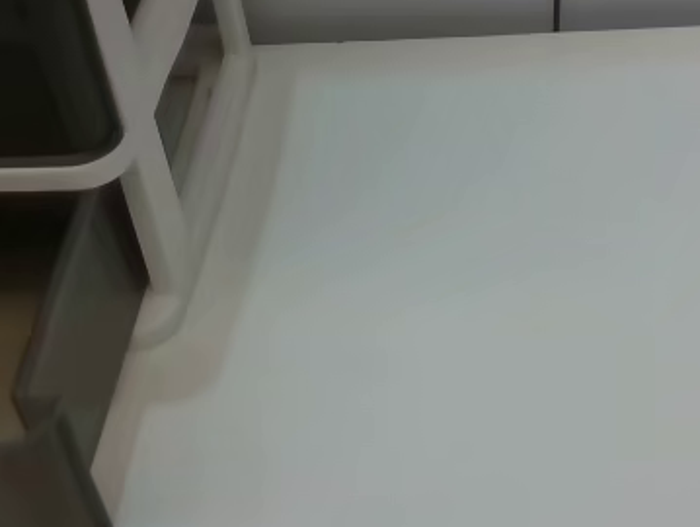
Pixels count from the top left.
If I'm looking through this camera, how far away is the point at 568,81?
Roughly 63.8 cm from the viewpoint.

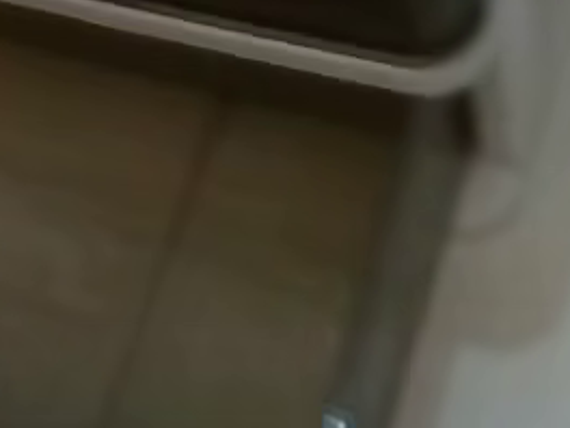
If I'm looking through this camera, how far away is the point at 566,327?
Roughly 40.8 cm from the viewpoint.

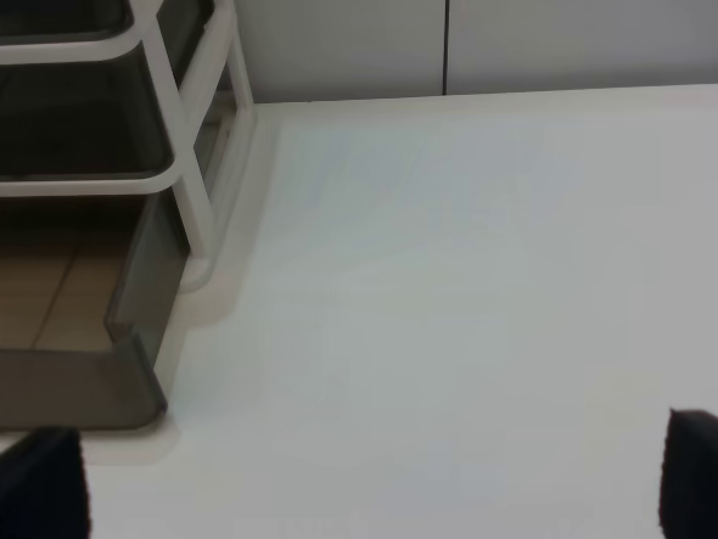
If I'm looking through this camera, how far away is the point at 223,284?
Roughly 51.9 cm from the viewpoint.

